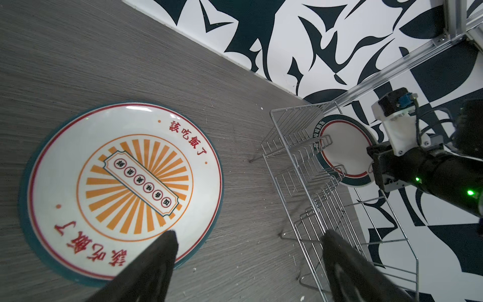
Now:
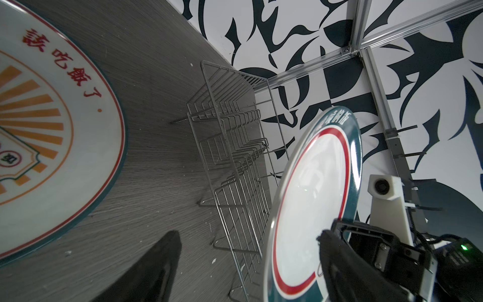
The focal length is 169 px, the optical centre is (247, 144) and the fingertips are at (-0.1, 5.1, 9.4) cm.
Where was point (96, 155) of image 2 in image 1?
[206, 195]
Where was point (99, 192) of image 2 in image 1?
[210, 223]
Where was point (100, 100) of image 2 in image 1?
[206, 155]
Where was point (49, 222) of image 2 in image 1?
[186, 245]
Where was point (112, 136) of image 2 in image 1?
[214, 180]
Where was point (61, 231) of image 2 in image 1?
[192, 252]
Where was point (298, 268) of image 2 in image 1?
out of view
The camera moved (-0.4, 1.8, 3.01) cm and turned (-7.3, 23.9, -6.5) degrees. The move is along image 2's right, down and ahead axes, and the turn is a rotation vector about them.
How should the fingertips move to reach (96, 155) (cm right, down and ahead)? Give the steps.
Same point in image 1: (206, 195)
Lens distortion: small
With the camera's turn undone = (206, 195) rotated by (7.3, -23.9, 6.5) degrees = (114, 170)
Disparity in x = 114 − 96 = 18 px
Pixels from centre = 114 − 247 = -133 px
Depth = (focal length × move right − pixels from centre × move ahead) / disparity = (169 × (-0.4) − (-133) × 3.01) / 18 = (-67.6 − (-400.33)) / 18 = 332.73 / 18 = 18.5 cm
Right of the camera = (x − centre x) × depth / focal length = (96 − 247) × 18.5 / 169 = -16.5 cm
Down from the camera = (y − centre y) × depth / focal length = (155 − 144) × 18.5 / 169 = 1.2 cm
From the fingertips = (right, down, depth) − fingertips = (-16.5, 1.2, 18.5) − (-0.1, 5.1, 9.4) = (-16.4, -3.9, 9.1) cm
Between the fingers? no
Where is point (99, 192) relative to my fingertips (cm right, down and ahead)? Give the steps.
Same point in image 1: (210, 223)
Lens distortion: small
With the camera's turn undone = (210, 223) rotated by (7.3, -23.9, 6.5) degrees = (118, 202)
Disparity in x = 118 − 99 = 19 px
Pixels from centre = 118 − 247 = -129 px
Depth = (focal length × move right − pixels from centre × move ahead) / disparity = (169 × (-0.4) − (-129) × 3.01) / 19 = (-67.6 − (-388.29)) / 19 = 320.69 / 19 = 16.9 cm
Right of the camera ≈ -14.9 cm
Down from the camera ≈ 4.5 cm
From the fingertips = (right, down, depth) − fingertips = (-14.9, 4.5, 16.9) − (-0.1, 5.1, 9.4) = (-14.8, -0.6, 7.5) cm
Between the fingers? no
